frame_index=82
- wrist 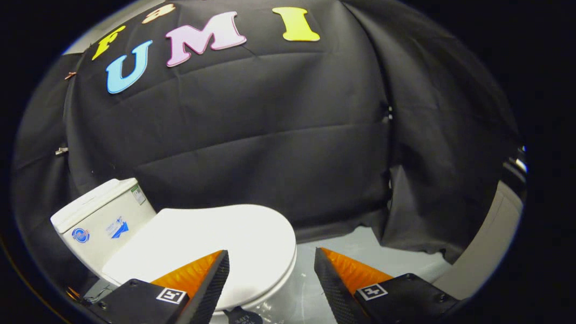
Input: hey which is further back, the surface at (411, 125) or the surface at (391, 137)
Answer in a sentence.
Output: The more distant is the surface at (391, 137).
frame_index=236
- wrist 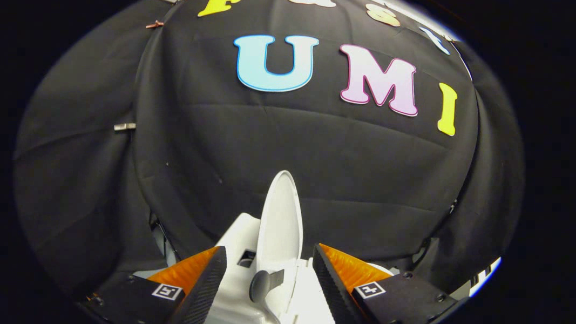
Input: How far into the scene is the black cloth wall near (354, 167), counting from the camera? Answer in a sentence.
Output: It's about 648 millimetres away.
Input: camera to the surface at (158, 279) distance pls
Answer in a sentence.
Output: It's roughly 60 millimetres from the lens.
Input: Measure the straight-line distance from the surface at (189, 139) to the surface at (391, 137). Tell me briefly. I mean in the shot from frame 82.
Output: Roughly 941 millimetres.
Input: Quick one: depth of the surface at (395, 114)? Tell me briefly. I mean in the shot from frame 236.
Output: About 560 millimetres.
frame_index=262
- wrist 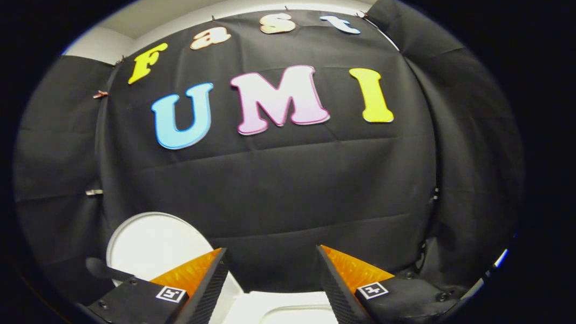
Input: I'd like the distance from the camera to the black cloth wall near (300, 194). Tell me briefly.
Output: Estimated at 637 millimetres.
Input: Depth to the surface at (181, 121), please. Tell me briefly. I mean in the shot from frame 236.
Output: Close to 639 millimetres.
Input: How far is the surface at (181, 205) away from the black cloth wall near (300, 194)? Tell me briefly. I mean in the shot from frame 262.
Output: approx 493 millimetres
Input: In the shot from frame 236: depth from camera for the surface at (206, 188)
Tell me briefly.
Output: 757 millimetres or so.
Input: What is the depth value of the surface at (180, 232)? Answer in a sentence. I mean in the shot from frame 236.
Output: I'd say 915 millimetres.
